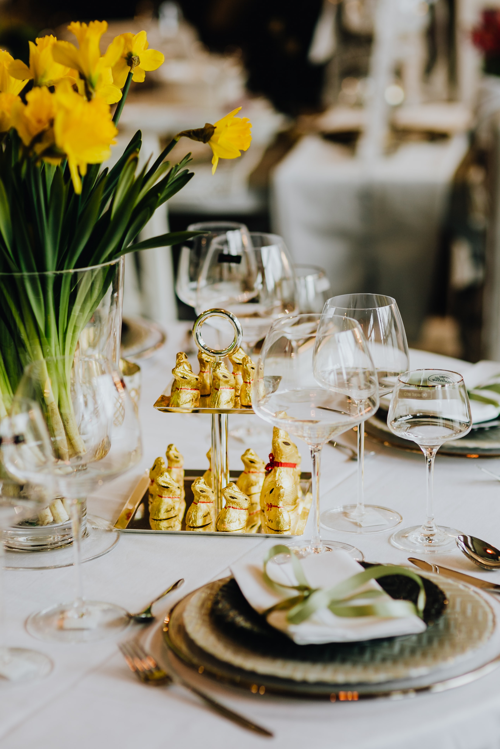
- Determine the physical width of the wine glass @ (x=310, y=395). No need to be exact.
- About 115 millimetres, judging by the image.
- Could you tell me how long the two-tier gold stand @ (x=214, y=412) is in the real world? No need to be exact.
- Looks like 207 millimetres.
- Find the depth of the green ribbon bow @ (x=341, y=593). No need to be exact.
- It's about 963 millimetres away.
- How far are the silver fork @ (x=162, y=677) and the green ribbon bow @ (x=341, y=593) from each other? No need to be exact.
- I get 155 millimetres.
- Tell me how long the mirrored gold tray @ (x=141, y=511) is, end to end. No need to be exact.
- I'd put the mirrored gold tray @ (x=141, y=511) at 192 millimetres.
